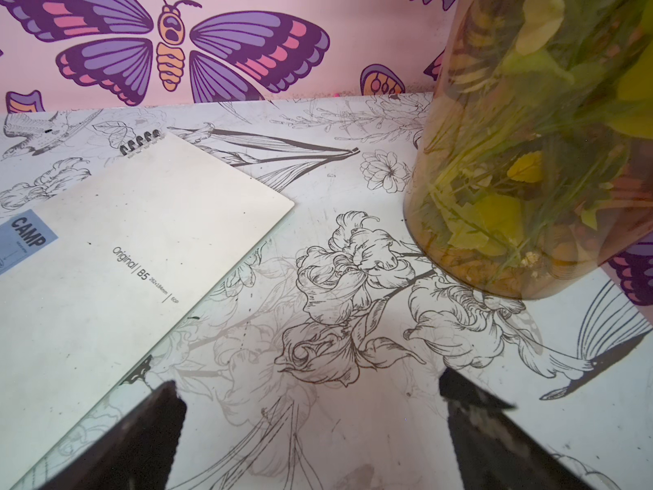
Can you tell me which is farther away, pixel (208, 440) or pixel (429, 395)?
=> Pixel (429, 395).
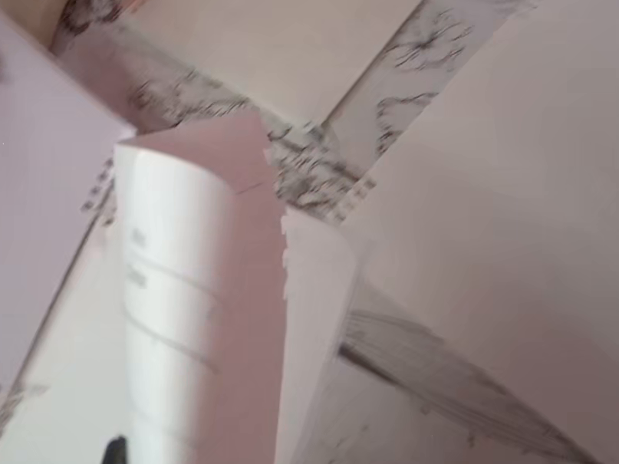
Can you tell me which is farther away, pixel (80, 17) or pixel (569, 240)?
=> Pixel (80, 17).
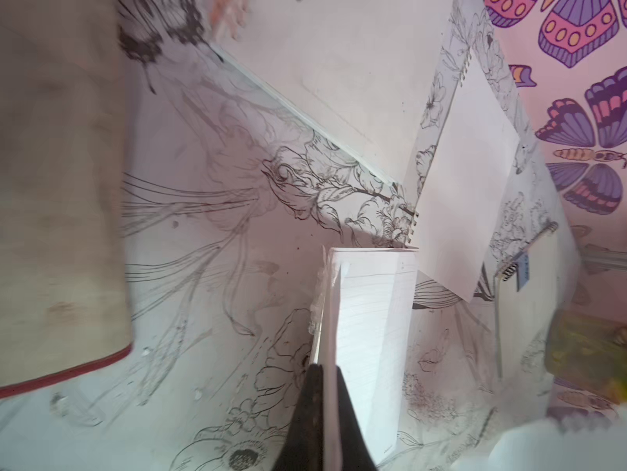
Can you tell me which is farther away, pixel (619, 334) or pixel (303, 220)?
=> Pixel (619, 334).
